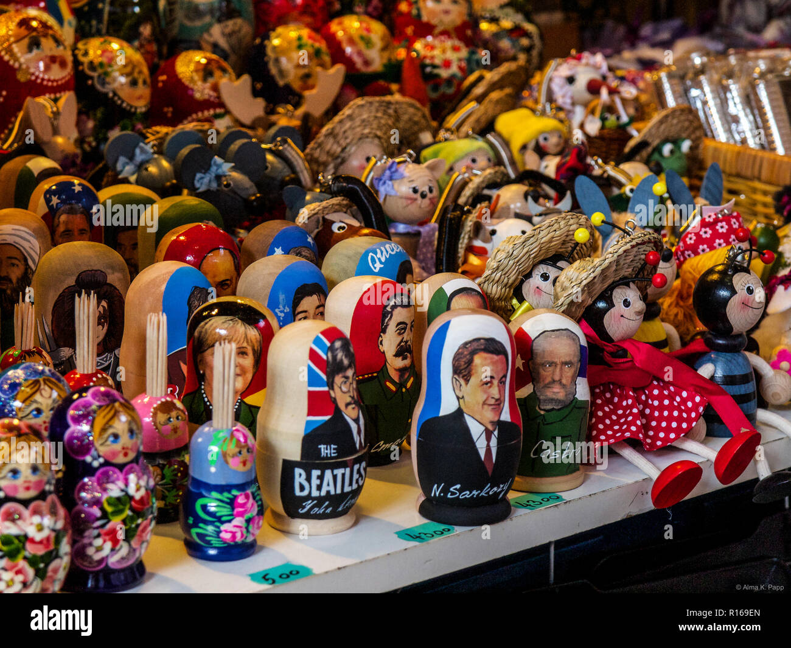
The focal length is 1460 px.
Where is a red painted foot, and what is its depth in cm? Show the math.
Pixel: (735, 456)
Opposite edges: (717, 479), (754, 431)
Span in the image = sqrt((754 - 717)**2 + (479 - 431)**2) = 61 px
Actual span ~ 4.3 cm
Depth = focal length * actual span / span in the image = 1460 * 4.3 / 61 = 102.9 cm
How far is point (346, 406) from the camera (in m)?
0.916
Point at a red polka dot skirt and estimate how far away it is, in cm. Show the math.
Pixel: (643, 413)
Opposite edges: (589, 418), (704, 408)
Span in the image = sqrt((704 - 589)**2 + (418 - 408)**2) = 115 px
Actual span ~ 8.4 cm
Depth = focal length * actual span / span in the image = 1460 * 8.4 / 115 = 106.6 cm
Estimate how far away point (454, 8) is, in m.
1.595
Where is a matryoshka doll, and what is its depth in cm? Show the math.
Pixel: (466, 419)
Opposite edges: (463, 524), (471, 310)
Span in the image = sqrt((471 - 463)**2 + (524 - 310)**2) = 214 px
Actual span ~ 13.7 cm
Depth = focal length * actual span / span in the image = 1460 * 13.7 / 214 = 93.5 cm
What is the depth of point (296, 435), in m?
0.905
